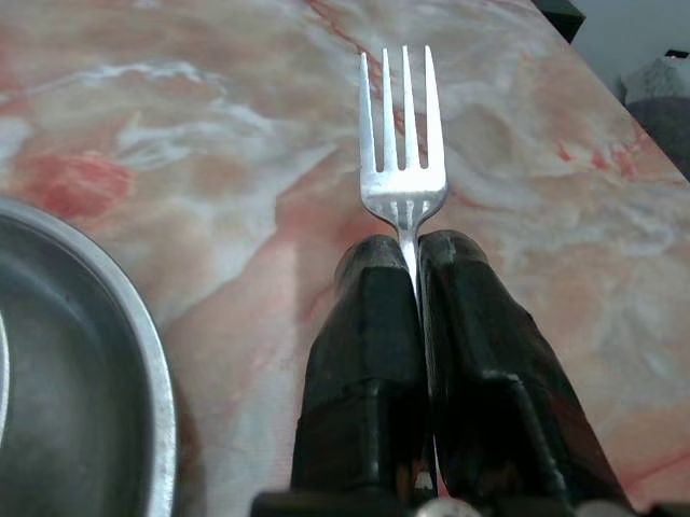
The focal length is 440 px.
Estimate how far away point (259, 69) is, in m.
0.280
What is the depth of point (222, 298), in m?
0.165
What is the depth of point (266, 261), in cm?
18.0
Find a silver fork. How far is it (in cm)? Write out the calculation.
Pixel: (405, 196)
Edge pixels: (360, 176), (445, 176)
Apparent size = 445 - 360 = 85 px
True size ≈ 2.3 cm
Distance = focal length · true size / apparent size = 440 · 2.3 / 85 = 11.9 cm
